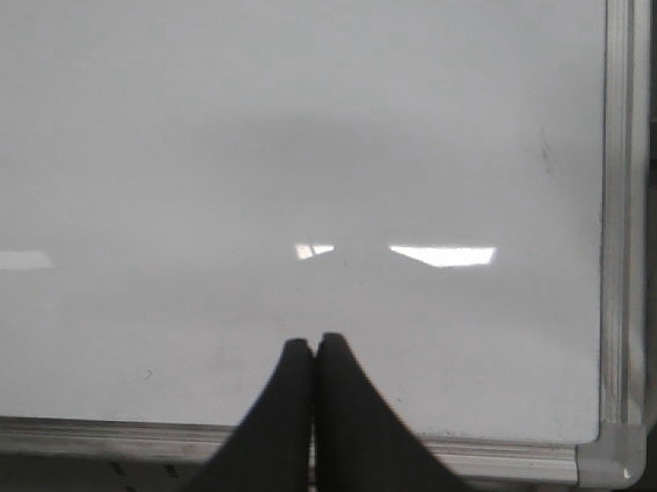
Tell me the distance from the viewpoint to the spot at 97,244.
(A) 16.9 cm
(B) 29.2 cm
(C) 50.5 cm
B

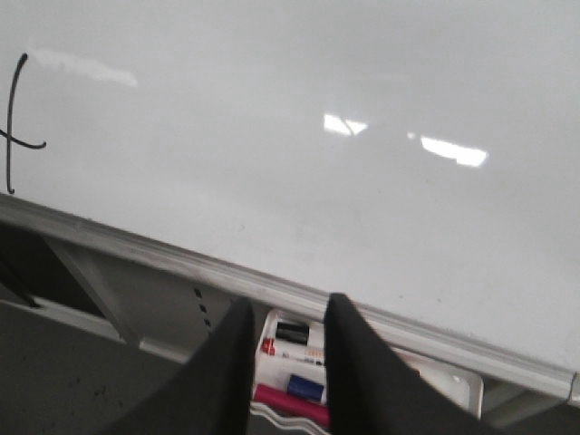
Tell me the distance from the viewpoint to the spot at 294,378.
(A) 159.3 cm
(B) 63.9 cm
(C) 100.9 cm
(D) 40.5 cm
D

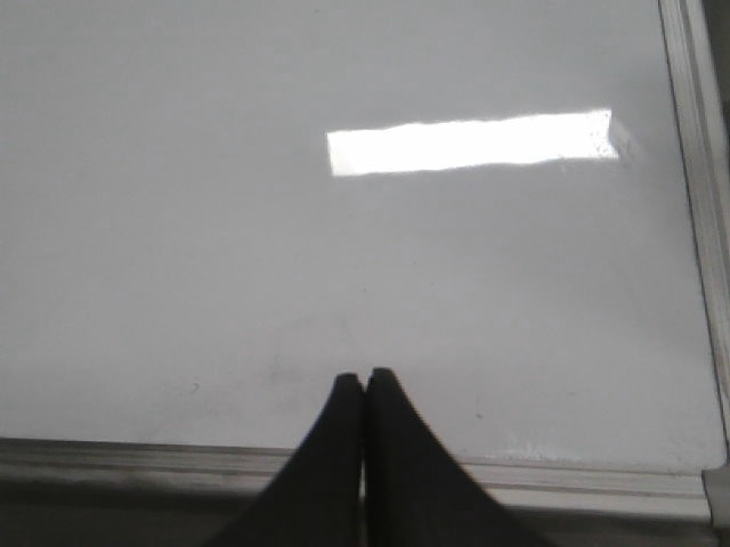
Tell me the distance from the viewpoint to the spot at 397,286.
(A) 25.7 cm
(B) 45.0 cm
A

